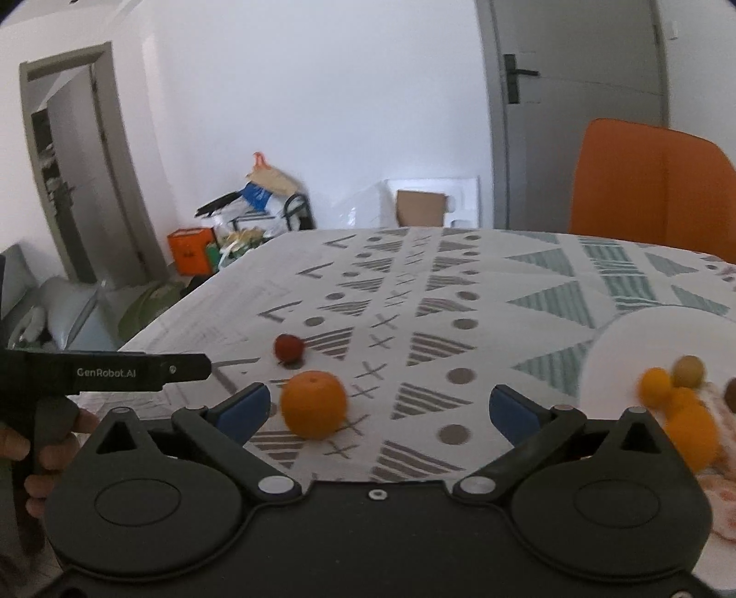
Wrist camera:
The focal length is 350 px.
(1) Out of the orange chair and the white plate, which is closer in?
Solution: the white plate
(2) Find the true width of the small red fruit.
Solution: 2.4 centimetres
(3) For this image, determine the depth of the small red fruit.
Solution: 24.9 centimetres
